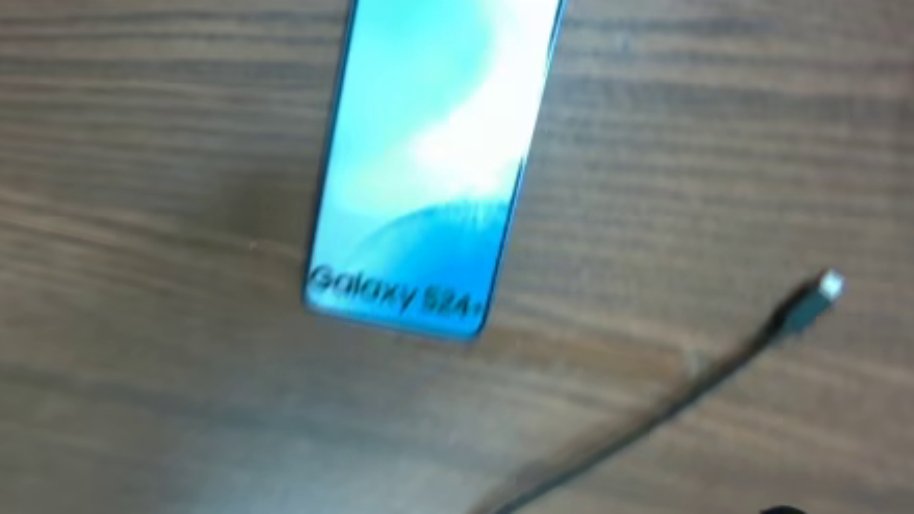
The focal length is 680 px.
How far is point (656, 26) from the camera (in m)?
0.253
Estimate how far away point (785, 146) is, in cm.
26.5
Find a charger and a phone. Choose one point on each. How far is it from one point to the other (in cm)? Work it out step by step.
Charger: at (815, 300), depth ≈ 27.6 cm
Phone: at (436, 138), depth ≈ 25.4 cm
Offset across the image ≈ 16.8 cm
Depth offset = 27.6 - 25.4 = 2.2 cm
Straight-line distance = √(offset across the image² + depth offset²) = √(16.8² + 2.2²) = 16.9 cm
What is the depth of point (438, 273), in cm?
26.6
